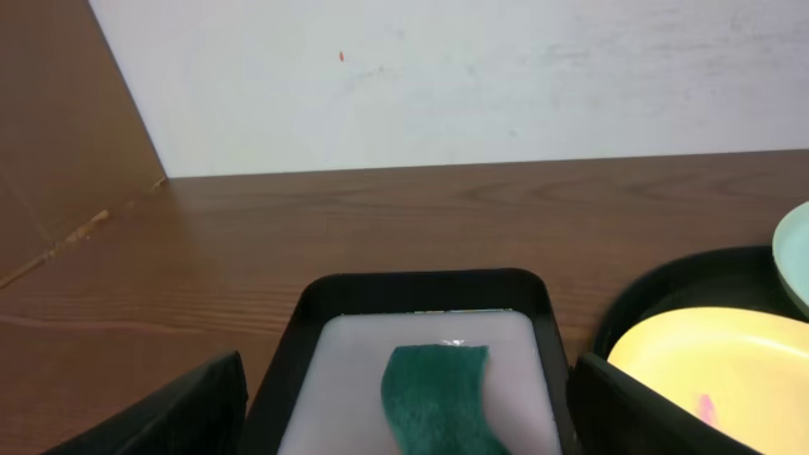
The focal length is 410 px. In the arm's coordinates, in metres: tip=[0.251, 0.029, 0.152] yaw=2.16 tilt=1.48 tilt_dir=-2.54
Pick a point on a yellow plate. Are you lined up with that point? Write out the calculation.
Yellow plate: pixel (714, 367)
Going straight down, the gripper lands: below the image
Error right in the image ~ 0.187 m
Error up in the image ~ 0.119 m
Image right, in the arm's axes = (cos(yaw), sin(yaw)) = (cos(2.16), sin(2.16)) = (-0.556, 0.831)
Image up, in the arm's axes = (-sin(yaw), cos(yaw)) = (-0.831, -0.556)
Move = error right * image right + error up * image up = 0.187 * (-0.556, 0.831) + 0.119 * (-0.831, -0.556) = (-0.203, 0.089) m
New position = tip + move = (0.251, 0.029) + (-0.203, 0.089) = (0.048, 0.118) m
Length of the move = sqrt((-0.203)**2 + 0.089**2) = 0.222 m
Lined up (within 0.02 m)? 0.222 >= 0.02, so no
